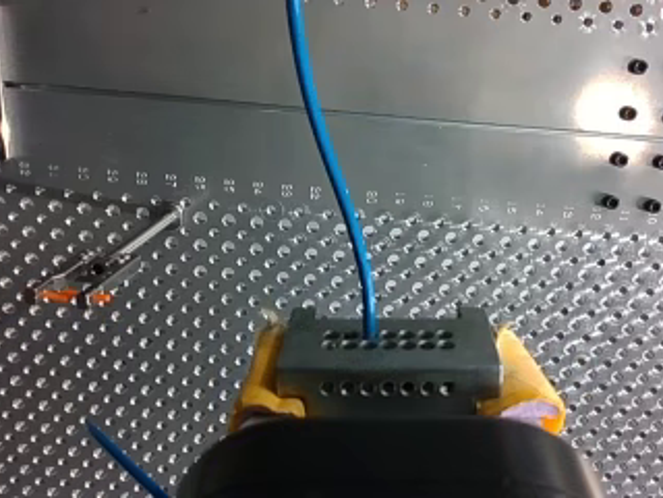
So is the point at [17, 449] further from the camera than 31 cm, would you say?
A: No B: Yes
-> B: Yes
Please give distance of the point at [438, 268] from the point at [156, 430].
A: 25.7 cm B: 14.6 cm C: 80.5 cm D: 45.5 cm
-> A: 25.7 cm
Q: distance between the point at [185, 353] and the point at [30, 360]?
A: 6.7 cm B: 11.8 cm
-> B: 11.8 cm
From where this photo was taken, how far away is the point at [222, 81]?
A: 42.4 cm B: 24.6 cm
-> A: 42.4 cm
